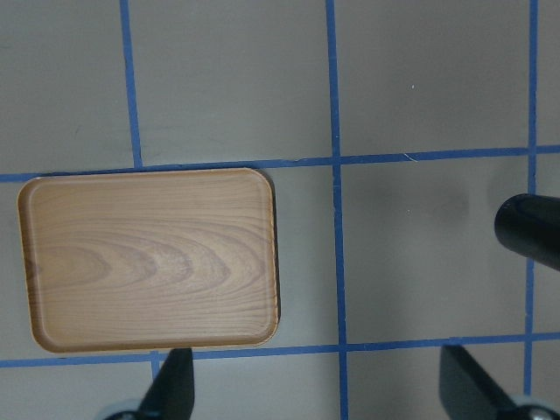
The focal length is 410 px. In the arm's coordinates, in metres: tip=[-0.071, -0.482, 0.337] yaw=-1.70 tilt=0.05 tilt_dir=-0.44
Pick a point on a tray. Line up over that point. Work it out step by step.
Tray: pixel (150, 260)
Spot straight below the gripper: (290, 240)
Error right in the picture ≈ -0.175 m
Error up in the picture ≈ -0.022 m
Picture right, in the arm's axes = (cos(yaw), sin(yaw)) = (cos(-1.70), sin(-1.70)) = (-0.129, -0.992)
Picture up, in the arm's axes = (-sin(yaw), cos(yaw)) = (0.992, -0.129)
Move = error right × picture right + error up × picture up = -0.175 × (-0.129, -0.992) + (-0.022) × (0.992, -0.129) = (0.001, 0.176) m
New position = tip + move = (-0.071, -0.482) + (0.001, 0.176) = (-0.070, -0.306) m
Length of the move = √(0.001² + 0.176²) = 0.176 m
Already lined up (within 0.02 m)? 0.176 ≥ 0.02, so no
